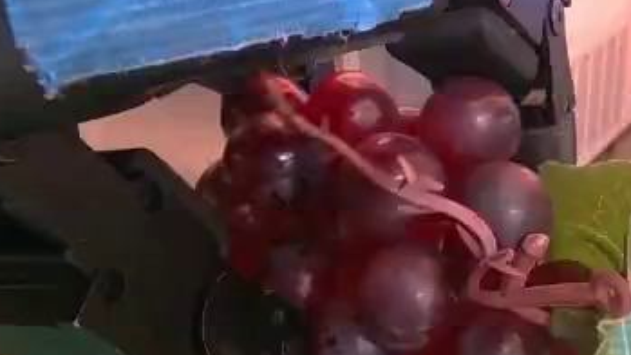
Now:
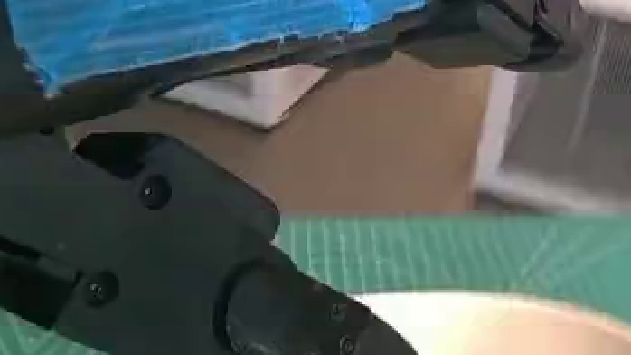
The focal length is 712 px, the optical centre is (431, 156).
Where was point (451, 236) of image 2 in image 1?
out of view
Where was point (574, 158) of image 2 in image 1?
out of view
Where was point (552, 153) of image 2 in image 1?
out of view
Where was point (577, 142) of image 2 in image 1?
out of view
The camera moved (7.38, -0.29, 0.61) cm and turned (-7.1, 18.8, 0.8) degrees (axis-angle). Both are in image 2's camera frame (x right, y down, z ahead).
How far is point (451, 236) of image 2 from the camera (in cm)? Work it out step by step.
Match in image 1: out of view, so can't triangulate
Depth by eye ≈ 46.8 cm
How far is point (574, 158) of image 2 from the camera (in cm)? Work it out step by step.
Match in image 1: out of view, so can't triangulate
Depth by eye ≈ 151.6 cm
